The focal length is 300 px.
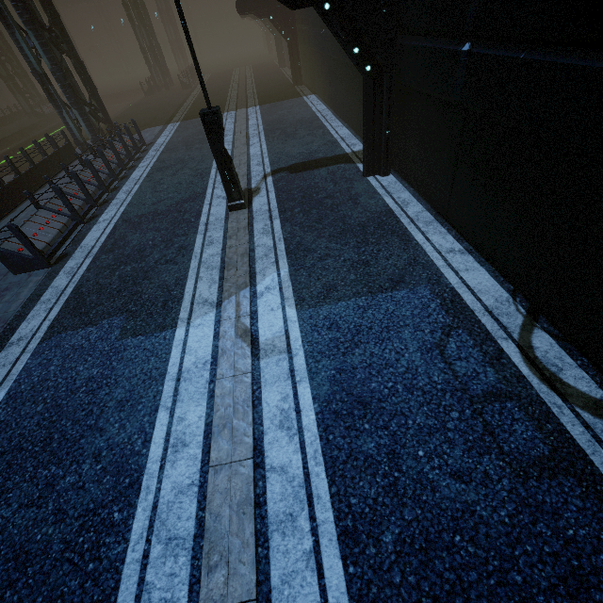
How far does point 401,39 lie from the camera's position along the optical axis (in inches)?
265

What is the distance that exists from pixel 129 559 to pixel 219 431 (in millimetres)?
1480

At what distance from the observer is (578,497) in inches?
118

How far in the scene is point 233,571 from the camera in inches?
117

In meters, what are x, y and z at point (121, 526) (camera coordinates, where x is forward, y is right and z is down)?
(3.40, -2.04, 2.54)

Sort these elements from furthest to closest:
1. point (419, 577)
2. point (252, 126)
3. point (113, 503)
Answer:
point (252, 126) > point (113, 503) > point (419, 577)

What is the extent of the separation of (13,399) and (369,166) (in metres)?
9.57

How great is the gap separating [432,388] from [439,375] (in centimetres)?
24

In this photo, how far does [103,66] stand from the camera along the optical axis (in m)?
57.8

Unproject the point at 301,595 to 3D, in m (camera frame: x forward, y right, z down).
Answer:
(2.78, 0.00, 2.72)

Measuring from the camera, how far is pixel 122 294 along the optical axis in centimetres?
660

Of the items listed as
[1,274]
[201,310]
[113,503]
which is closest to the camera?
[113,503]

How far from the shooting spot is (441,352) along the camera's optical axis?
4.39 metres

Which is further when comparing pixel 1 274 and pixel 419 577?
pixel 1 274

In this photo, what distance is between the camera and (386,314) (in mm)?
5078

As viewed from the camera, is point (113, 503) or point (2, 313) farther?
point (2, 313)

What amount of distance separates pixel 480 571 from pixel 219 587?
96.0 inches

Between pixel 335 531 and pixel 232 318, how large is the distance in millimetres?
3559

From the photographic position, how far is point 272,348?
4.92 m

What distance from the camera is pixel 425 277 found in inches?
220

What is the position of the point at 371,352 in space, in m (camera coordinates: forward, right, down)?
(4.57, 1.06, 0.78)

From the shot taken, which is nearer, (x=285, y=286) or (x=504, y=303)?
(x=504, y=303)

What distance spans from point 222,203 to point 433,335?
289 inches
